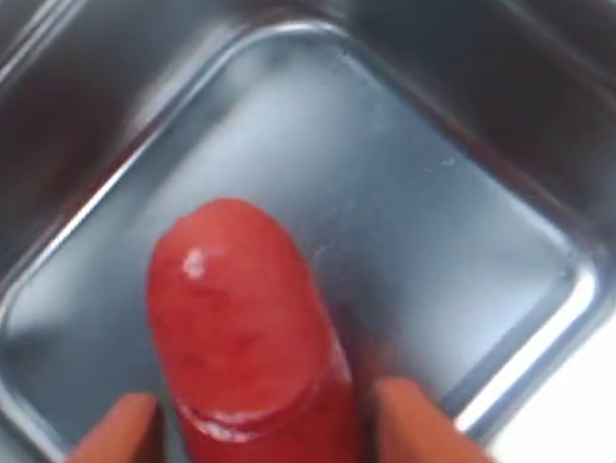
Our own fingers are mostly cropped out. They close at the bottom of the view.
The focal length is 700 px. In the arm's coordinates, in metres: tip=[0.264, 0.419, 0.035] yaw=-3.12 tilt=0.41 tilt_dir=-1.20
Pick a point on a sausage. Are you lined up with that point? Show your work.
Sausage: pixel (246, 355)
Where the gripper would land: (275, 450)
Error right in the picture ≈ -0.002 m
Error up in the picture ≈ 0.018 m
Picture right, in the arm's axes = (cos(yaw), sin(yaw)) = (cos(-3.12), sin(-3.12)) = (-1.000, -0.022)
Picture up, in the arm's axes = (-sin(yaw), cos(yaw)) = (0.022, -1.000)
Move = error right · picture right + error up · picture up = -0.002 · (-1.000, -0.022) + 0.018 · (0.022, -1.000) = (0.002, -0.018) m
Goal = tip + move = (0.264, 0.419) + (0.002, -0.018) = (0.266, 0.401) m
Distance to move = √(0.002² + (-0.018)²) = 0.018 m
Lined up (within 0.02 m)? 0.018 < 0.02, so yes
